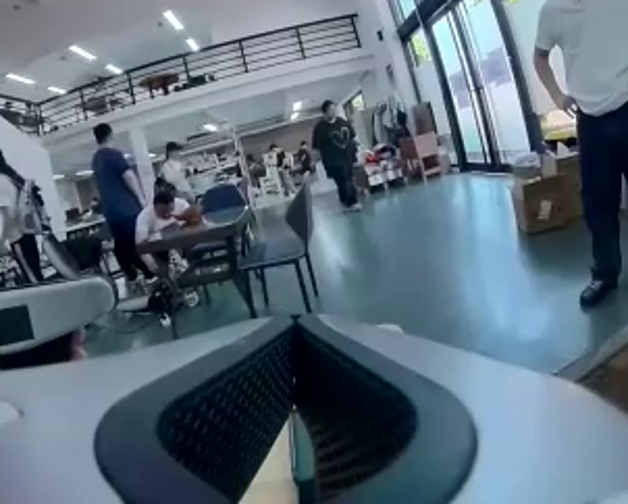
**Question:** Tell me the distance between the camera and point (489, 263).
**Answer:** Maybe 189 centimeters.

**Question:** Now determine: point (391, 165) or point (535, 9), which is farther from the camera?
**Answer:** point (391, 165)

**Question:** How far is point (391, 165) located from point (456, 223)?
**Answer:** About 237 centimeters apart.

**Question:** Estimate depth: point (123, 178).
**Answer:** Somewhere near 277 centimeters.

**Question:** Which of these is closer to the viewer: point (574, 273) or point (132, 250)?
**Answer:** Point (574, 273).

**Question:** How far from the camera would you say point (456, 223) is?
**Answer:** It's roughly 266 centimeters from the lens.

**Question:** How far is point (132, 250) located from point (535, 9)?
**Answer:** Around 462 centimeters.

**Question:** Not the pixel distance, the real one: how far is point (123, 178) from point (574, 273)?
**Answer:** Best guess: 361 centimeters.

